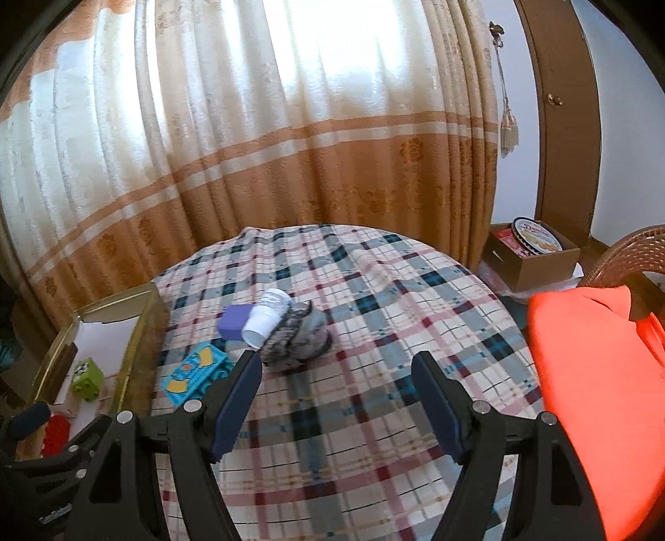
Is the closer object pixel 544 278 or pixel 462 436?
pixel 462 436

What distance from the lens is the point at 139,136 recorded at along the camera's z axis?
0.419m

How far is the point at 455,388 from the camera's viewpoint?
80 mm

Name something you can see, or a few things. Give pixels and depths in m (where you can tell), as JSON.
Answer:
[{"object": "tray", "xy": [137, 329], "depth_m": 0.209}, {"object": "orange cloth", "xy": [599, 400]}, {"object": "cardboard box", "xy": [532, 254], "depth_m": 0.694}]

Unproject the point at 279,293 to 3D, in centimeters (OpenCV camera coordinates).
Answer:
(-5.5, 0.6, 24.6)

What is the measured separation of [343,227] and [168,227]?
1.629ft

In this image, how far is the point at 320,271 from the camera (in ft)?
1.074

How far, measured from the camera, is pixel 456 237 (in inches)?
28.60

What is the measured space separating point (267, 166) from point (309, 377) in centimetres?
49.9

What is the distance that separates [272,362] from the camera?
7.91 inches

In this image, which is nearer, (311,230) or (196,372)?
(196,372)

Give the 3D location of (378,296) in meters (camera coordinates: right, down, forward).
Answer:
(0.045, 0.009, 0.264)

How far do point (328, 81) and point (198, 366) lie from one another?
25.48 inches

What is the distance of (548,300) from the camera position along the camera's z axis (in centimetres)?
32.1

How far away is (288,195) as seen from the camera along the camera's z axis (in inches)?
22.10

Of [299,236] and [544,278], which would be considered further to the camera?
[544,278]

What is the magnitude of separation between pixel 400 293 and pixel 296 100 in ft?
1.717

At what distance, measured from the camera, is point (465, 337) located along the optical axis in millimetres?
191
